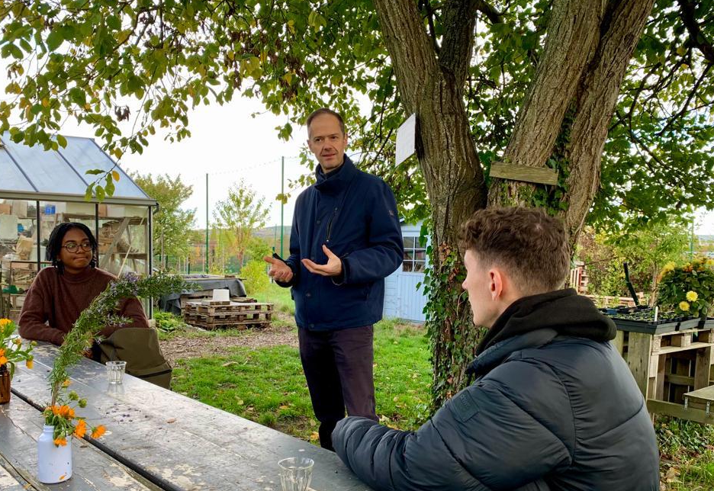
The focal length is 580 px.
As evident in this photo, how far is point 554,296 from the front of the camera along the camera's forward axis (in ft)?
4.32

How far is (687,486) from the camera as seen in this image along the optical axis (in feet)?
12.5

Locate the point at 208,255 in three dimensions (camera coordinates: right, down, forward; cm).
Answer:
(-396, 28, 1552)

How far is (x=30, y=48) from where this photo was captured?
3038 millimetres

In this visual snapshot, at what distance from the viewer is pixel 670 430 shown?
4718 millimetres

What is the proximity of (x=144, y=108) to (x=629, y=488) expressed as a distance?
3.77 meters

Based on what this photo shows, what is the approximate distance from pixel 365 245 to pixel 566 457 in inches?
69.4

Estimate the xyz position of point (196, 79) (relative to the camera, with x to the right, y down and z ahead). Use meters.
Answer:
(-1.17, -1.21, 4.23)

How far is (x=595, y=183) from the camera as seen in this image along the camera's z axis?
3167mm

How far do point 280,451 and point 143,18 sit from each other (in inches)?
131

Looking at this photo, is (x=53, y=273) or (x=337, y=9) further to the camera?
(x=337, y=9)

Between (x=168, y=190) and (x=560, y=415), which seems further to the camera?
(x=168, y=190)

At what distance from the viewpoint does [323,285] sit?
8.94 feet

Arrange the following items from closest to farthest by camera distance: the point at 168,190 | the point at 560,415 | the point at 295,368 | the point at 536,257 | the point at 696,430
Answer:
the point at 560,415 < the point at 536,257 < the point at 696,430 < the point at 295,368 < the point at 168,190

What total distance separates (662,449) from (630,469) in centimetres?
384

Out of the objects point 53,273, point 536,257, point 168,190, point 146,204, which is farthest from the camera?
point 168,190

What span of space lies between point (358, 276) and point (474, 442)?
1.48 m

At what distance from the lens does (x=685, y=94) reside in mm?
5996

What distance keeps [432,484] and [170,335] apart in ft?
27.3

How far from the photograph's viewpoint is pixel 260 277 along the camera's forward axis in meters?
13.7

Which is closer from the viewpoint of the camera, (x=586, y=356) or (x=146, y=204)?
(x=586, y=356)

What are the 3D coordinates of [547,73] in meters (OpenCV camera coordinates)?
(0.99, -0.89, 2.98)

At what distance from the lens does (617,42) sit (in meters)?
2.96
